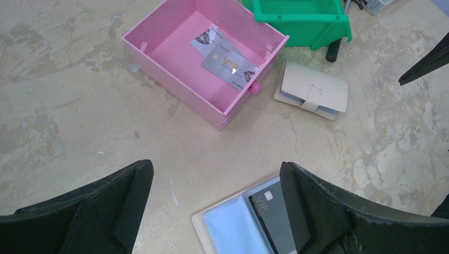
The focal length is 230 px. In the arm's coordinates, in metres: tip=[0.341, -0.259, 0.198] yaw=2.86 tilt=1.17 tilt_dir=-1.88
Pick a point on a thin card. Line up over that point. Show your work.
Thin card: pixel (210, 38)
Where the gripper would land: (210, 187)
Gap right in the picture ≈ -0.007 m
Gap up in the picture ≈ 0.240 m
Picture right, in the arm's axes = (cos(yaw), sin(yaw)) = (cos(2.86), sin(2.86)) = (-0.961, 0.278)
Picture up, in the arm's axes = (-sin(yaw), cos(yaw)) = (-0.278, -0.961)
Move = gap right · picture right + gap up · picture up = -0.007 · (-0.961, 0.278) + 0.240 · (-0.278, -0.961) = (-0.060, -0.233) m
Goal = tip + move = (0.341, -0.259) + (-0.060, -0.233) = (0.281, -0.492) m
Length of the move = √((-0.060)² + (-0.233)²) = 0.241 m
Lined up before the move (within 0.02 m)? 0.241 ≥ 0.02, so no
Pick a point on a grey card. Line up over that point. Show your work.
Grey card: pixel (223, 63)
Where the gripper would land: (210, 187)
Gap right in the picture ≈ 0.015 m
Gap up in the picture ≈ 0.195 m
Picture right, in the arm's axes = (cos(yaw), sin(yaw)) = (cos(2.86), sin(2.86)) = (-0.961, 0.278)
Picture up, in the arm's axes = (-sin(yaw), cos(yaw)) = (-0.278, -0.961)
Move = gap right · picture right + gap up · picture up = 0.015 · (-0.961, 0.278) + 0.195 · (-0.278, -0.961) = (-0.069, -0.183) m
Goal = tip + move = (0.341, -0.259) + (-0.069, -0.183) = (0.272, -0.442) m
Length of the move = √((-0.069)² + (-0.183)²) = 0.196 m
Lined up before the move (within 0.02 m)? 0.196 ≥ 0.02, so no
